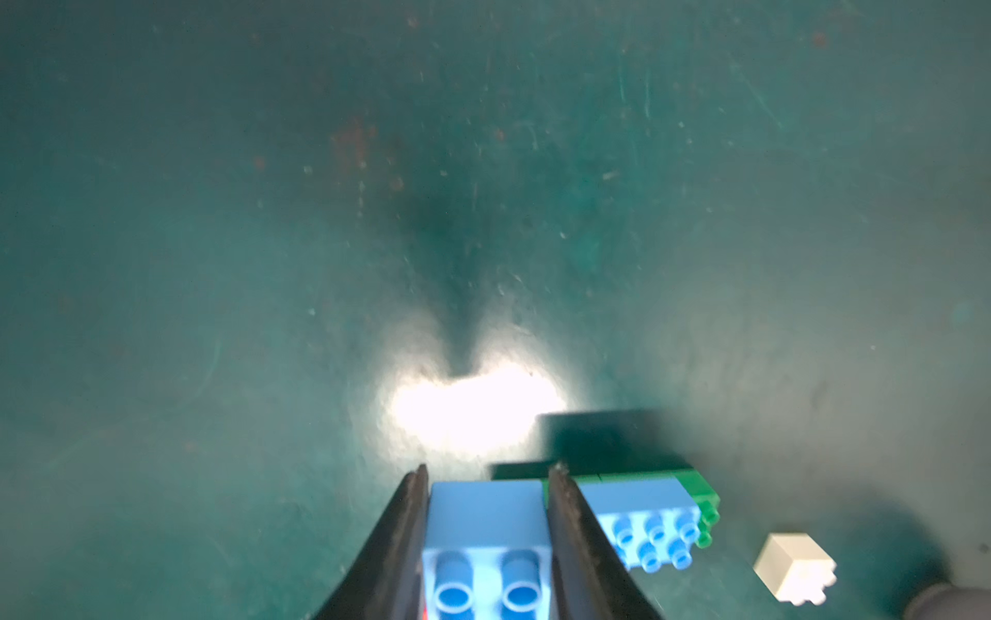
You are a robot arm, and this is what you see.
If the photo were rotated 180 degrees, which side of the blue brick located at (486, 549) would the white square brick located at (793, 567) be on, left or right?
left
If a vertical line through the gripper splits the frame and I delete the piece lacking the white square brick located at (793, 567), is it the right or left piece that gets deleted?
left
